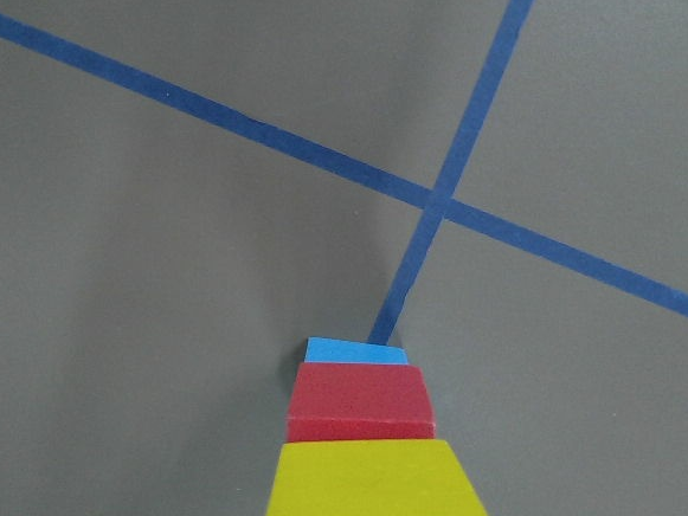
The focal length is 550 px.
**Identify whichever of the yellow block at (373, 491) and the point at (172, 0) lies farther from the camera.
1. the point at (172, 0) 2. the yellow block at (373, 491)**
1

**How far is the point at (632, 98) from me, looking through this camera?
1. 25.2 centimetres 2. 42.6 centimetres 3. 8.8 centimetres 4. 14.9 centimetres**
1

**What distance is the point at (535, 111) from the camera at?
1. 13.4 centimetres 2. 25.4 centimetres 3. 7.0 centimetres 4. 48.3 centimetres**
2

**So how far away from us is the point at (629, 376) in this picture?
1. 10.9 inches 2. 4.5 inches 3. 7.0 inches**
1

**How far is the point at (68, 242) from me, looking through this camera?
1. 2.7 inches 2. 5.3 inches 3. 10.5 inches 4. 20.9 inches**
3

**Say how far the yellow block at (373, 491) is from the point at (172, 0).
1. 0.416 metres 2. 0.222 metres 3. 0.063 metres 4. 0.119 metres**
2

